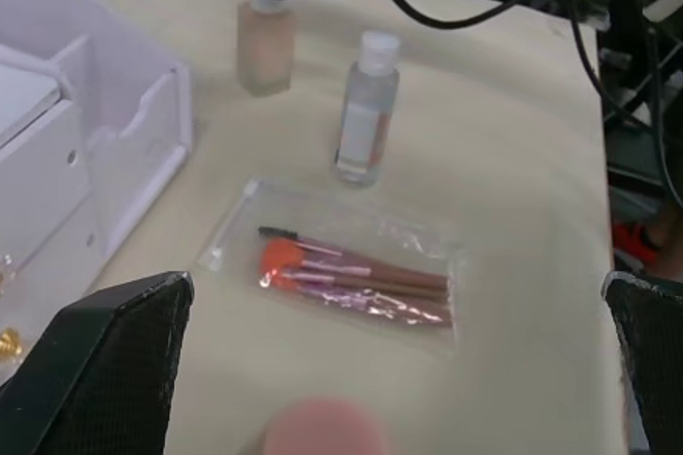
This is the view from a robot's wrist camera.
Input: What's the actual width across the white-capped bottle at [372, 81]?
Output: Approx. 3.1 centimetres.
Input: Can you tell me which is farther away, the white-capped bottle at [372, 81] or the shallow white drawer at [7, 208]?
Output: The white-capped bottle.
